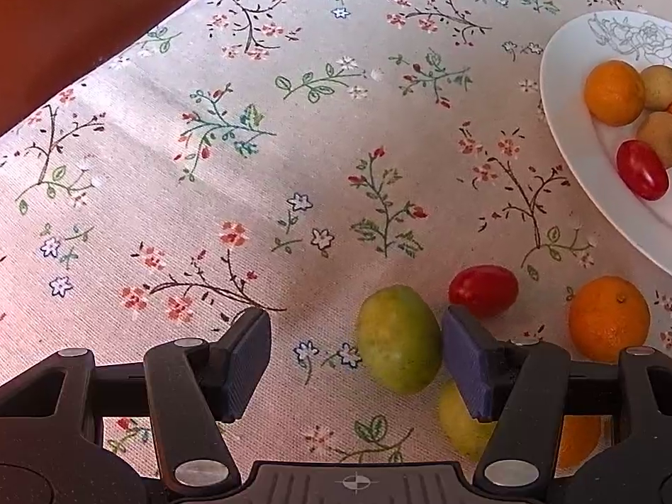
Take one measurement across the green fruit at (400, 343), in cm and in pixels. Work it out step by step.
Actual size: about 3.5 cm
Opposite edges: (383, 288), (416, 391)
Size in the image = sqrt((416 - 383)^2 + (391 - 288)^2) = 108 px
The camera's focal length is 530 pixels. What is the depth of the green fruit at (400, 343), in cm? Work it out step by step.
Depth = focal length * actual size / size in the image = 530 * 3.5 / 108 = 17.2 cm
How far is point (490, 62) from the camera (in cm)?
27.7
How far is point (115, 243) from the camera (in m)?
0.192
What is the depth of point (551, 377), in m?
0.086
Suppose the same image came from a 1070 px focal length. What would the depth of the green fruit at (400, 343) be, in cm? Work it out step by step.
Depth = focal length * actual size / size in the image = 1070 * 3.5 / 108 = 34.7 cm
